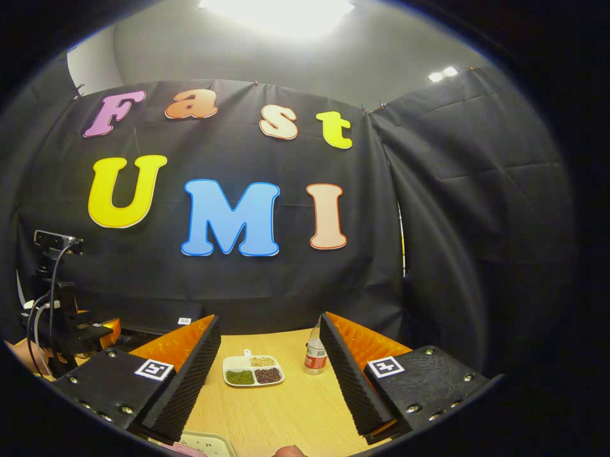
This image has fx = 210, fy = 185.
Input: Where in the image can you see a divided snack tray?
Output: [253, 369]
